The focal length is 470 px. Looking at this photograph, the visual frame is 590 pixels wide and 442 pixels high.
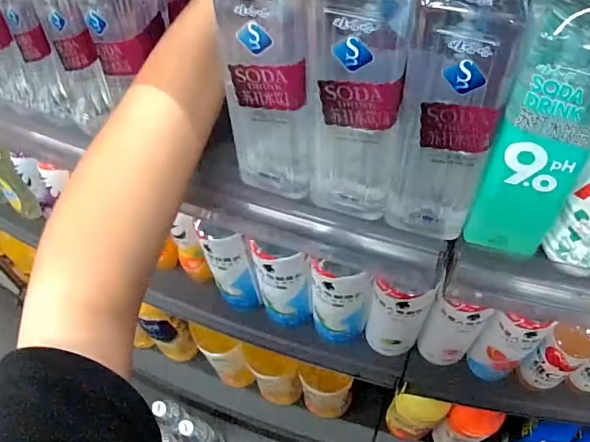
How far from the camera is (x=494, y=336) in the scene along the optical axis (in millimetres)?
470

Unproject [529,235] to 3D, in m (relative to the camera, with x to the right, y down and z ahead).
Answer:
(0.154, 0.013, 0.287)

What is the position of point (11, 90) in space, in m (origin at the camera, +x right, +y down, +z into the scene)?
(-0.295, -0.120, 0.408)

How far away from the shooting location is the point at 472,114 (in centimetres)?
22.9

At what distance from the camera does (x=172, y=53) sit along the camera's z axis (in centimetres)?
27.8

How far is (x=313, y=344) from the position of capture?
0.599m

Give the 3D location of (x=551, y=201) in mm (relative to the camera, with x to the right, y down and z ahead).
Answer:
(155, -9, 257)

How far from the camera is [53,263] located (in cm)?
25.8

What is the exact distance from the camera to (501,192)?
265 millimetres

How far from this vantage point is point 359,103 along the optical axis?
250mm

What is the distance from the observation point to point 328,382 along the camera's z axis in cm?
69.4

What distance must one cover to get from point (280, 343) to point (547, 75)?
50.4 cm

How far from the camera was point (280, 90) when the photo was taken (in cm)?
26.6
